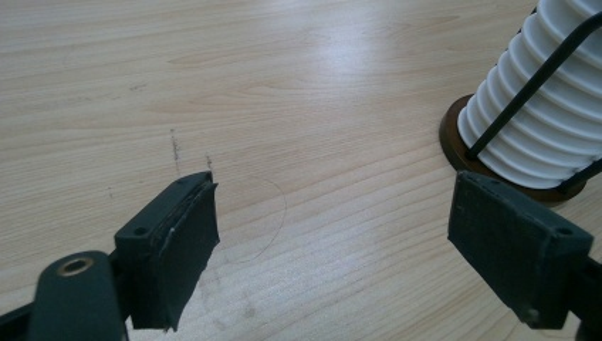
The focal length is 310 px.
Which has the lower depth value, the spot at (85, 141) or the spot at (500, 223)?
spot at (500, 223)
Please report the distance between the lens and the spot at (24, 152). Measure in centimeters. No need to be exact. Number only.
21
Quick one: depth of the spot at (504, 83)? Measure in centimeters. No need to be exact. Number only.
19
